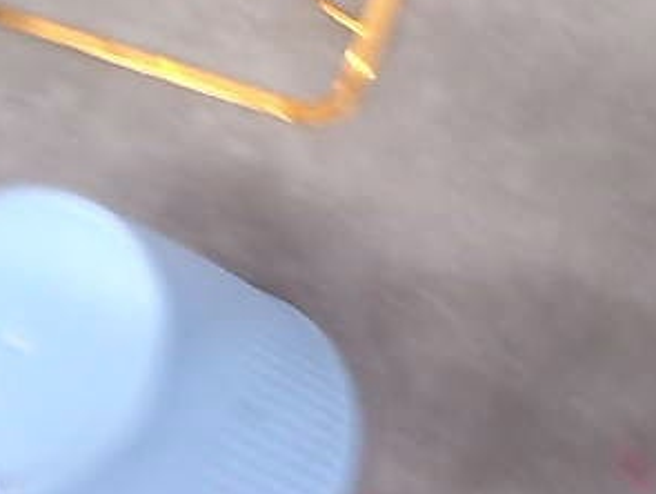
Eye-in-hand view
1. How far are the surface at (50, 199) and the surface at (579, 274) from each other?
14.6 centimeters
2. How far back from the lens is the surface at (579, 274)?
27.0 centimeters
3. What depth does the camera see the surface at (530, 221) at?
27.8 centimeters
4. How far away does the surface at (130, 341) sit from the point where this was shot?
17.4 centimeters
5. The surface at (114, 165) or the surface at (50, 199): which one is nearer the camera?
the surface at (50, 199)
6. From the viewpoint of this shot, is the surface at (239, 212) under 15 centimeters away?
nope
